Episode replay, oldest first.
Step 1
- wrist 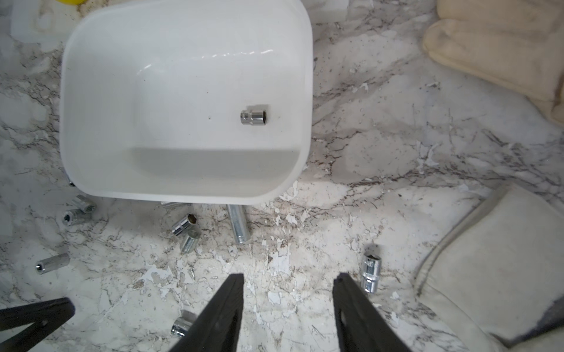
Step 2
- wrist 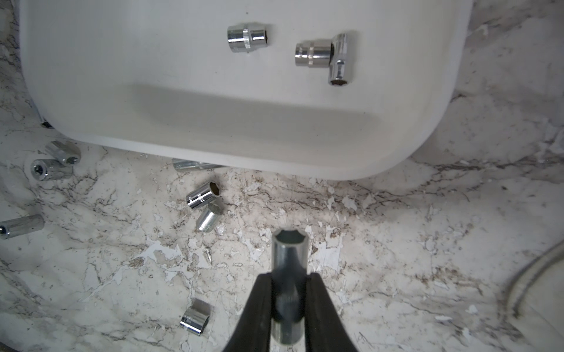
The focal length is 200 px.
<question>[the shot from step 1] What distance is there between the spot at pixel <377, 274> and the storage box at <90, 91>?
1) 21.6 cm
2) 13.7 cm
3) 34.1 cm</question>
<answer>3</answer>
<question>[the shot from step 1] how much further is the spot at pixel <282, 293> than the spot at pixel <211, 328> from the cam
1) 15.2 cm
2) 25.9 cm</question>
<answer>1</answer>
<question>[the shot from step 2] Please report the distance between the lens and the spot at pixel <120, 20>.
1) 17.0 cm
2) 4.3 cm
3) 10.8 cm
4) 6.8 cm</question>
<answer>1</answer>
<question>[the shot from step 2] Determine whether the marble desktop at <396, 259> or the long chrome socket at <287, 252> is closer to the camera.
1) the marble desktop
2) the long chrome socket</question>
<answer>2</answer>
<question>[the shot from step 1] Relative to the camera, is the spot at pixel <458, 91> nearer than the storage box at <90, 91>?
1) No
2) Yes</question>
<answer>2</answer>
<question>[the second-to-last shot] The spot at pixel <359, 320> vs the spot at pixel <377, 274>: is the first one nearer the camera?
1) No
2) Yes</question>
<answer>2</answer>
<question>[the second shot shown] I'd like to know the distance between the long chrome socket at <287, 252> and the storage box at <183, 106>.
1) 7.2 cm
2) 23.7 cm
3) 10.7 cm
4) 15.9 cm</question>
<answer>4</answer>
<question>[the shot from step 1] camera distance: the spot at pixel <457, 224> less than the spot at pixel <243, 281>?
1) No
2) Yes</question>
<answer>1</answer>
